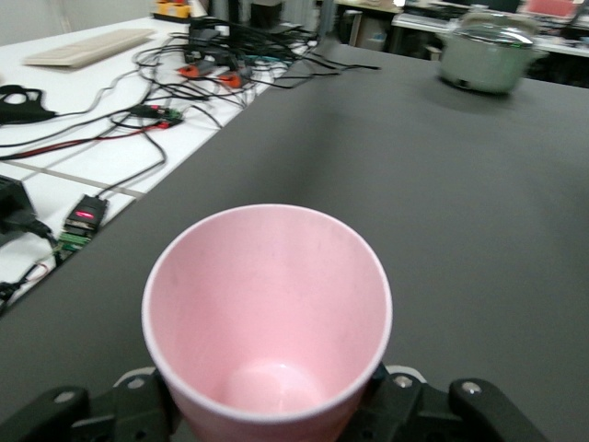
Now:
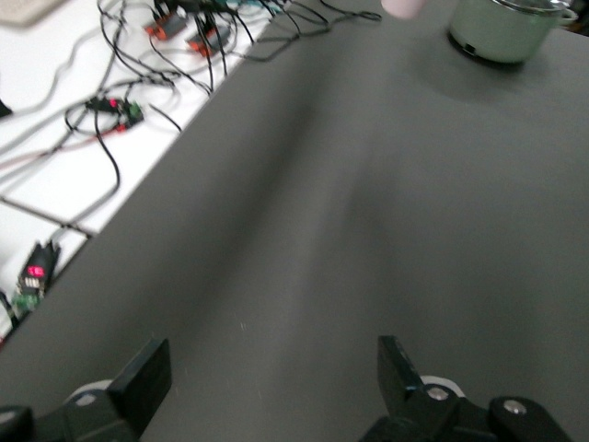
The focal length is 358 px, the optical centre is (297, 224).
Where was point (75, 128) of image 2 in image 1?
[120, 124]
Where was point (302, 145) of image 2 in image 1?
[337, 136]
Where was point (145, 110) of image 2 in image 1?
[185, 116]
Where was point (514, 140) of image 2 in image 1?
[528, 135]
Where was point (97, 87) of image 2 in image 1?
[137, 102]
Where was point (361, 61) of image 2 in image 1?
[372, 90]
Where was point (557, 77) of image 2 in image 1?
[543, 102]
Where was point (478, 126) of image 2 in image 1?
[491, 127]
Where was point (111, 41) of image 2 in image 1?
[148, 77]
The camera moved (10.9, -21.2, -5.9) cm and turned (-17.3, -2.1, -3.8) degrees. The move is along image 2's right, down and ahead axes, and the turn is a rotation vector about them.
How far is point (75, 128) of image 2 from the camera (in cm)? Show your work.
In image 1: (120, 124)
Lens distortion: small
With the camera's turn undone = (120, 124) rotated by (17.3, 2.1, 3.8) degrees = (123, -18)
Parallax in y = -18 − 128 = -146 px
Pixels from centre = -18 − 224 = -242 px
Depth = (focal length × move down − pixels from centre × move ahead) / parallax = (358 × (-21.2) − (-242) × (-5.9)) / (-146) = (-7589.6 − 1427.8) / (-146) = -9017.4 / (-146) = 61.8 cm
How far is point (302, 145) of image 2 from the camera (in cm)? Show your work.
In image 1: (337, 136)
Lens distortion: small
With the camera's turn undone = (337, 136) rotated by (17.3, 2.1, 3.8) degrees = (367, 11)
Parallax in y = 11 − 145 = -134 px
Pixels from centre = 11 − 224 = -213 px
Depth = (focal length × move down − pixels from centre × move ahead) / parallax = (358 × (-21.2) − (-213) × (-5.9)) / (-134) = (-7589.6 − 1256.7) / (-134) = -8846.3 / (-134) = 66.0 cm
